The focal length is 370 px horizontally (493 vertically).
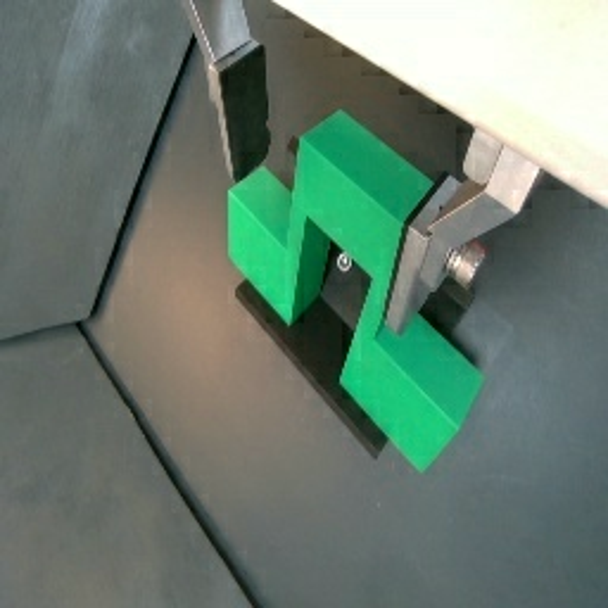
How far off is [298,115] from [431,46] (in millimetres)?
210

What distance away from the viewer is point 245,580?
292 mm

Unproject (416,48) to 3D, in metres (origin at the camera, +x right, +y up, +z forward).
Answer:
(0.024, 0.038, 0.074)

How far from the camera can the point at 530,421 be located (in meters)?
0.207

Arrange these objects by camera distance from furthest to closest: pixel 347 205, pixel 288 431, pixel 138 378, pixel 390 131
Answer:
pixel 138 378, pixel 288 431, pixel 390 131, pixel 347 205

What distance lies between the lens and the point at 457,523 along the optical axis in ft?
0.737

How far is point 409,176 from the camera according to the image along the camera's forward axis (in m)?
0.162

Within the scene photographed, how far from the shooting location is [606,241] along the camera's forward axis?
0.192 meters

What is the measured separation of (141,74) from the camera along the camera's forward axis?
0.304 meters

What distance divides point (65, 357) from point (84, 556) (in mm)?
143

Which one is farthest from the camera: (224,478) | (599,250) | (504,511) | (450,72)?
(224,478)

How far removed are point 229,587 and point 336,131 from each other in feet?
0.857

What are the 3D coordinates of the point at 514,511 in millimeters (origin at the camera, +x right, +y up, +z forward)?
(125, -90, 211)

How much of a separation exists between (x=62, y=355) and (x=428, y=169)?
0.349 metres

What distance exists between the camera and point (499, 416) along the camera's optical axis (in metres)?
0.214

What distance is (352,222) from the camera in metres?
0.163

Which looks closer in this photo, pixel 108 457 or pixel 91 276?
pixel 108 457

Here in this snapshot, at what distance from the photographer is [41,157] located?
31.0cm

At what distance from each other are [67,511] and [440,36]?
35.4 cm

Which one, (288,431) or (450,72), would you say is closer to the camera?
(450,72)

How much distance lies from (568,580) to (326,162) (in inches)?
8.37

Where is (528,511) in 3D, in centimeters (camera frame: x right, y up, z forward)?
(13.1, -8.9, 20.8)

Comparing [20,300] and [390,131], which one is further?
[20,300]
